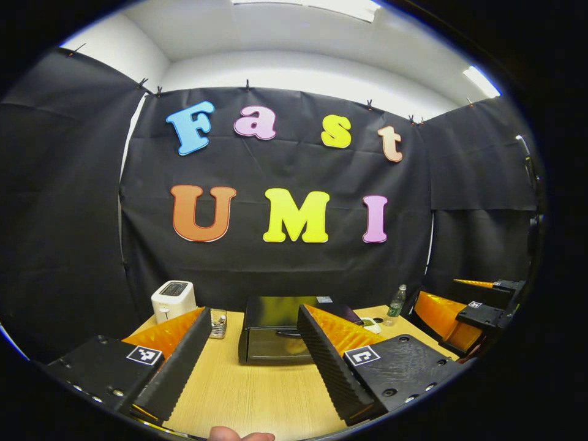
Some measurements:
200 mm — is the shut oven at column 276, row 335 closer than that to the camera?
no
distance camera the point at column 366, row 180
Answer in mm. Just the number.
959
Can you measure the point at column 376, row 179 to the point at column 366, row 180, in mm? Just the number.
68
Which is the more distant of the point at column 376, row 179 and the point at column 224, row 158?
point at column 376, row 179
I want to know how far the shut oven at column 276, row 335 is from the point at column 410, row 218. Answer in mm. Just the number.
949
Say which is nearer to the lens: the point at column 410, row 218 or the point at column 235, row 236.
point at column 235, row 236
